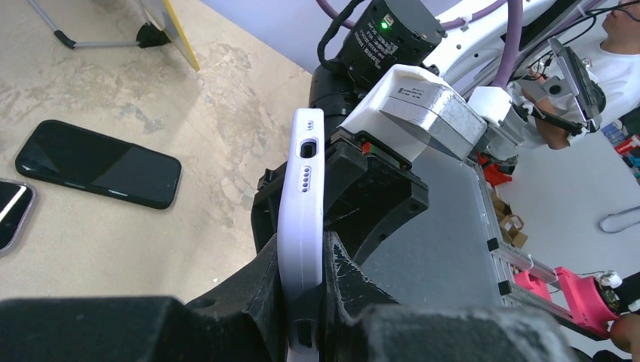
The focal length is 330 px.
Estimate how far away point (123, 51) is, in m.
0.475
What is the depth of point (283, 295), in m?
0.094
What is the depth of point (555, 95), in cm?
81.4
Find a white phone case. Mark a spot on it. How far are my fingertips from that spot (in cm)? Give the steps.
Where the fingertips would meet: pixel (307, 239), depth ≈ 14.8 cm
White phone case: pixel (303, 188), depth ≈ 9.1 cm
Ahead = object depth - fingertip depth = 9.1 - 14.8 = -5.7 cm
Right of the fingertips ≈ 0.2 cm
Down from the fingertips ≈ -2.4 cm
Straight-line distance = sqrt(ahead^2 + right^2 + down^2) = sqrt((-5.7)^2 + 0.2^2 + (-2.4)^2) = 6.2 cm
